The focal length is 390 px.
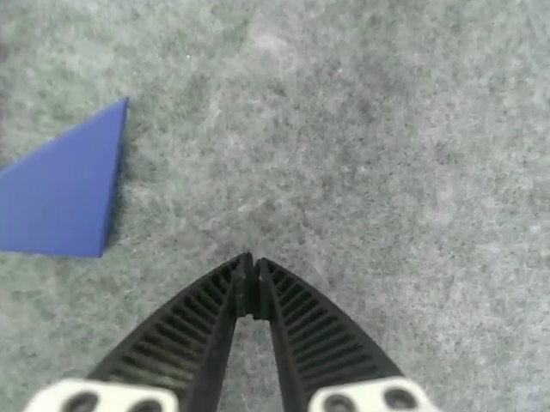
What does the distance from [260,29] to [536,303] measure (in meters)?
0.15

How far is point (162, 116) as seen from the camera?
0.406ft

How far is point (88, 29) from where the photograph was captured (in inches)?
4.73

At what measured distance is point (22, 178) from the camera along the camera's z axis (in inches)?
4.12

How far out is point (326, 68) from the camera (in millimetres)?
134

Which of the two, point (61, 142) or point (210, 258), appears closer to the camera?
point (61, 142)

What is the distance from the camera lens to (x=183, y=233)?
12.5 centimetres

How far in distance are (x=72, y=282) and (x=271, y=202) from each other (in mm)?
67

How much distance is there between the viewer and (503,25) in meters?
0.15

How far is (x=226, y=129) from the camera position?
12.8cm

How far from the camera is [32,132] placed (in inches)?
4.62

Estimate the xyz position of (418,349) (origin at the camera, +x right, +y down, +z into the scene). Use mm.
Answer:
(54, 54, 142)

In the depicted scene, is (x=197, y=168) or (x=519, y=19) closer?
(x=197, y=168)

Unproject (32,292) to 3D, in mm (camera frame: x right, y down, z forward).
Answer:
(-72, 27, 118)

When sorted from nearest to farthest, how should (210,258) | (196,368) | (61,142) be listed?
1. (196,368)
2. (61,142)
3. (210,258)

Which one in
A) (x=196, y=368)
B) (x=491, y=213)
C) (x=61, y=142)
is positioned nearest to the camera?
(x=196, y=368)

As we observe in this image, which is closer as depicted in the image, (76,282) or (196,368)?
(196,368)

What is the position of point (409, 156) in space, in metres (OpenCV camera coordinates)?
(0.050, -0.016, 0.140)

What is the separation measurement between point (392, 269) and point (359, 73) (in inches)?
2.77

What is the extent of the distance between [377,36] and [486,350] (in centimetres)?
12.3

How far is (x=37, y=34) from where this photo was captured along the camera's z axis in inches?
4.63

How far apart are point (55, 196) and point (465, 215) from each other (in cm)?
13.7

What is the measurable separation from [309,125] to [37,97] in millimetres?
85
